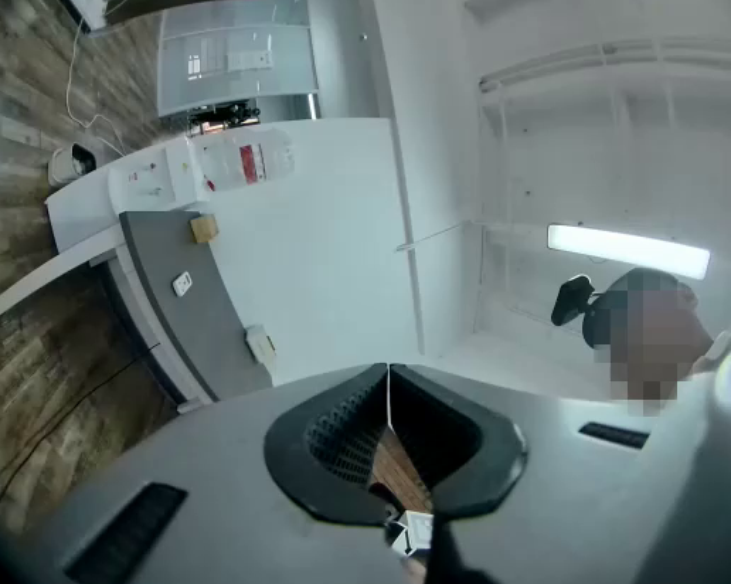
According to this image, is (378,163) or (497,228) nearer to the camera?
(378,163)

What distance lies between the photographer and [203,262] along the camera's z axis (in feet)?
2.970

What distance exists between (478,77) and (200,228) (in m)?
2.797

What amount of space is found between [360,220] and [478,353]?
2135mm

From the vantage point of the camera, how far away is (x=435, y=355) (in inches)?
96.47

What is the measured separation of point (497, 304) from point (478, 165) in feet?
5.593

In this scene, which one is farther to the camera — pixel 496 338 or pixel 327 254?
pixel 496 338

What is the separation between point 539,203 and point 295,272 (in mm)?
2370

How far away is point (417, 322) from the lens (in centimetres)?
213.8

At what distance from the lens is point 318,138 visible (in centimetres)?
112.4

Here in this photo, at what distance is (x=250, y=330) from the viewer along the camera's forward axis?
4.271 ft

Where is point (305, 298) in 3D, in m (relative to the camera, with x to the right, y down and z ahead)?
(-0.420, 0.049, 1.484)

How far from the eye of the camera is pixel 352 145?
1236 millimetres

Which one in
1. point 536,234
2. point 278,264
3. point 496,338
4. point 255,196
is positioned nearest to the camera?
point 255,196

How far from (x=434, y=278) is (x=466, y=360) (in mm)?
1172

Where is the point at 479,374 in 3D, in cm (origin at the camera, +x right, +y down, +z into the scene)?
(124.8, 96.1, 216.1)

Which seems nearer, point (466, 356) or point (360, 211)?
point (360, 211)

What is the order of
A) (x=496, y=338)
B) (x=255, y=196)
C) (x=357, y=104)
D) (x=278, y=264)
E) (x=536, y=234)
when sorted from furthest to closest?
(x=496, y=338), (x=357, y=104), (x=536, y=234), (x=278, y=264), (x=255, y=196)

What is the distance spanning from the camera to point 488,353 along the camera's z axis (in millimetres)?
2378

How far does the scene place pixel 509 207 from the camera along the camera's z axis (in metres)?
1.883

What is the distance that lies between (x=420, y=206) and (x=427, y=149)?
19.08 inches

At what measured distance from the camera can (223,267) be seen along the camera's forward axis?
1.157m

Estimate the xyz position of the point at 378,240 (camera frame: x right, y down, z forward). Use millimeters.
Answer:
(102, -398, 1605)
